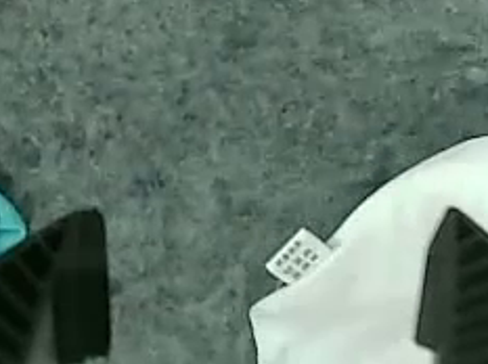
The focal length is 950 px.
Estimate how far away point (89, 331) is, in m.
0.123
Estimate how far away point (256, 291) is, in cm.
24.1
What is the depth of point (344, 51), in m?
0.226
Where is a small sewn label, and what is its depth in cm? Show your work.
Pixel: (302, 252)
Opposite edges: (278, 277), (317, 239)
Span in the image = √((317 - 278)² + (277 - 239)²) = 54 px
Actual span ≈ 1.3 cm
Distance from the camera = focal length × actual span / span in the image = 950 × 1.3 / 54 = 22.9 cm
